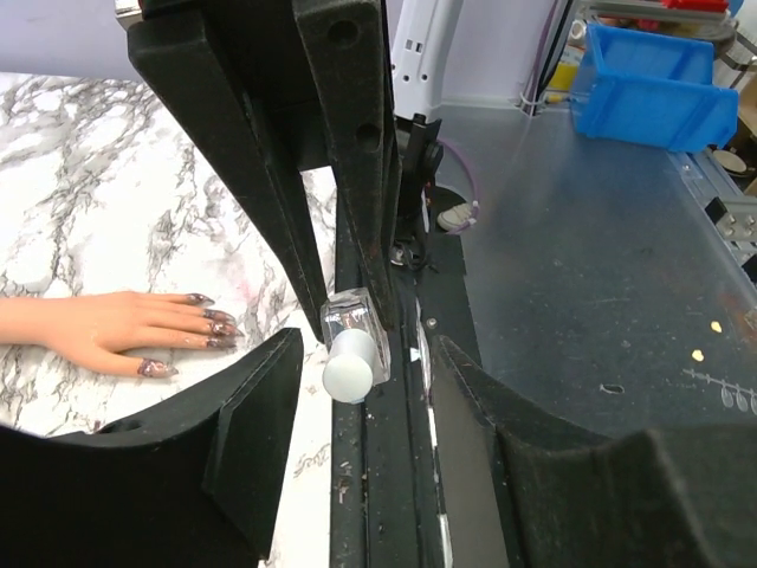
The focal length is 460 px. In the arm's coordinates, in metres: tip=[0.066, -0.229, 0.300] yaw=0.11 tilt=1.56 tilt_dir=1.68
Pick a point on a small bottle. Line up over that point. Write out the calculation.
Small bottle: pixel (356, 340)
Spot straight below the gripper: (361, 348)
Error right in the image ~ -0.002 m
Error up in the image ~ 0.003 m
Image right, in the arm's axes = (cos(yaw), sin(yaw)) = (cos(0.11), sin(0.11)) = (0.994, 0.110)
Image up, in the arm's axes = (-sin(yaw), cos(yaw)) = (-0.110, 0.994)
Move = error right * image right + error up * image up = -0.002 * (0.994, 0.110) + 0.003 * (-0.110, 0.994) = (-0.002, 0.003) m
New position = tip + move = (0.066, -0.229) + (-0.002, 0.003) = (0.064, -0.226) m
Length of the move = sqrt((-0.002)**2 + 0.003**2) = 0.004 m
Lined up before moving (within 0.02 m)? 0.004 < 0.02, so yes
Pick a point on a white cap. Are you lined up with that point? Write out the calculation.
White cap: pixel (348, 373)
Spot straight below the gripper: (361, 348)
Error right in the image ~ -0.004 m
Error up in the image ~ -0.012 m
Image right, in the arm's axes = (cos(yaw), sin(yaw)) = (cos(0.11), sin(0.11)) = (0.994, 0.110)
Image up, in the arm's axes = (-sin(yaw), cos(yaw)) = (-0.110, 0.994)
Move = error right * image right + error up * image up = -0.004 * (0.994, 0.110) + (-0.012) * (-0.110, 0.994) = (-0.003, -0.012) m
New position = tip + move = (0.066, -0.229) + (-0.003, -0.012) = (0.063, -0.241) m
Length of the move = sqrt((-0.003)**2 + (-0.012)**2) = 0.012 m
Lined up (within 0.02 m)? 0.012 < 0.02, so yes
